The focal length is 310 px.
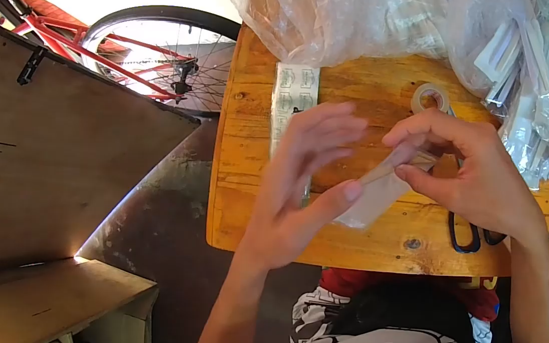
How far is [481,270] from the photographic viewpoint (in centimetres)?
30.4

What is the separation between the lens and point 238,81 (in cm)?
39.6

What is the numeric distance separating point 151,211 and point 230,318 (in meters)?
1.035

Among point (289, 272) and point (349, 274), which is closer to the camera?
point (349, 274)

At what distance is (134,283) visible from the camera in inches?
44.95

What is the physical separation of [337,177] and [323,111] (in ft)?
0.439

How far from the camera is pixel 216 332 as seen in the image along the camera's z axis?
31.5cm

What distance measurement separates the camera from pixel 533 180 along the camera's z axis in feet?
0.898

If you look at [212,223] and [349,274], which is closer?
[212,223]

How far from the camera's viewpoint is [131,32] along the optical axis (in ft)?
4.855

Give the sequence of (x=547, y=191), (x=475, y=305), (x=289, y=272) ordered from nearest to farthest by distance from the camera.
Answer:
(x=547, y=191) → (x=475, y=305) → (x=289, y=272)

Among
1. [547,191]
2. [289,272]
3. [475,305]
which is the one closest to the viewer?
[547,191]

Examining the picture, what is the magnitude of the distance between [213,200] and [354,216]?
17.8 cm

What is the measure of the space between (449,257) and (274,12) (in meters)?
0.373

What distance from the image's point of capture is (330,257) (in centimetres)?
35.9

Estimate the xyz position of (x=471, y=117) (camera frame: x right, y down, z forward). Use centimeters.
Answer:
(23.8, -6.9, 32.0)

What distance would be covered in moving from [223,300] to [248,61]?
0.962ft

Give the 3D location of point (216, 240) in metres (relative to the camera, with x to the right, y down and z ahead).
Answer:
(-0.079, 0.088, 0.392)

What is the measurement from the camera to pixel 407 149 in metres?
0.262

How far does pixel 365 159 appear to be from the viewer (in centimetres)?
35.0

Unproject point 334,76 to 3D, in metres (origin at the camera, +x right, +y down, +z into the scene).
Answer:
(0.071, -0.119, 0.367)

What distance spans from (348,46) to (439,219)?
8.95 inches
